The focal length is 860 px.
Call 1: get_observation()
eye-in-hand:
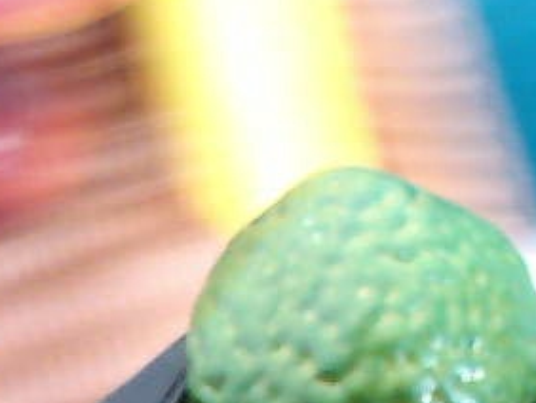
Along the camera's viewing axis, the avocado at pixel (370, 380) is 4 inches out.
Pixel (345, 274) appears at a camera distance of 4 inches.
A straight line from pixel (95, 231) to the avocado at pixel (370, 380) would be 8 inches long.
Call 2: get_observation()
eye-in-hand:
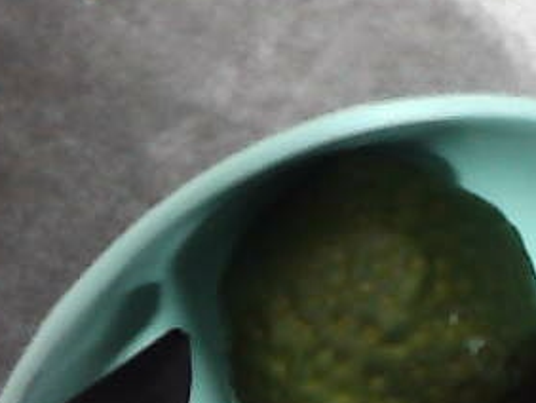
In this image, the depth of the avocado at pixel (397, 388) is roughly 4 inches.
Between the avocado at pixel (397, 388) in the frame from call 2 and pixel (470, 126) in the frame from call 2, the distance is 2 inches.
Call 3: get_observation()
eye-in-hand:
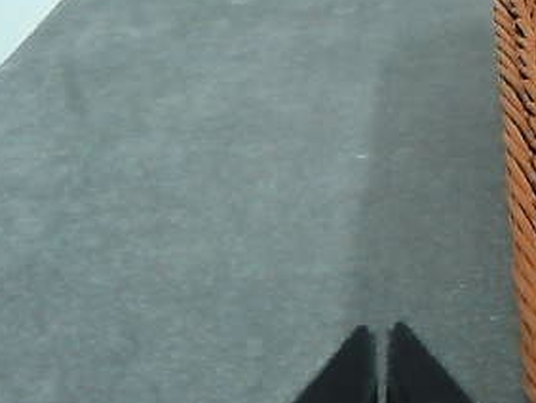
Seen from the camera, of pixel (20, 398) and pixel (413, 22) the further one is pixel (413, 22).
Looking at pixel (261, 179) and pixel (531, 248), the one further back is pixel (261, 179).
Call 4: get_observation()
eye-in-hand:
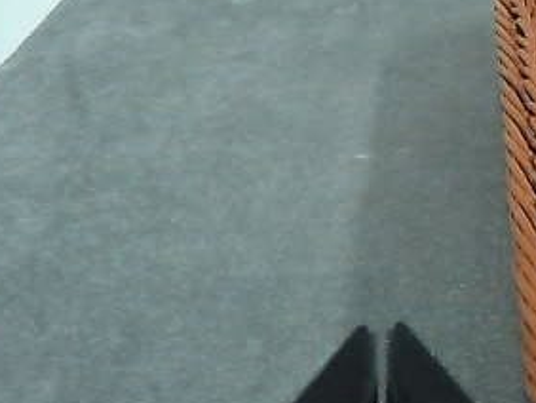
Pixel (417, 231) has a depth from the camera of 13 inches.
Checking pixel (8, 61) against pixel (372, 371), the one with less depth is pixel (372, 371).
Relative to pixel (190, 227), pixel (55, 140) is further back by 3 inches.
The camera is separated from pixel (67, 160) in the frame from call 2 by 6 inches.
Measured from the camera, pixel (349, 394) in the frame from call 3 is 4 inches away.
